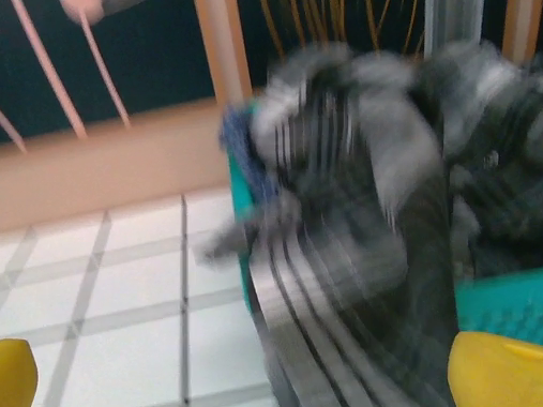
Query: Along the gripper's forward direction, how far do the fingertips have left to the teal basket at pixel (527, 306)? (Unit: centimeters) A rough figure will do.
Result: ~7 centimeters
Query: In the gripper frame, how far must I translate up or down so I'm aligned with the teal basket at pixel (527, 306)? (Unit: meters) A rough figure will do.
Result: down 0.05 meters
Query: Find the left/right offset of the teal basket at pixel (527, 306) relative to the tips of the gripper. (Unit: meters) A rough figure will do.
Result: right 0.13 meters
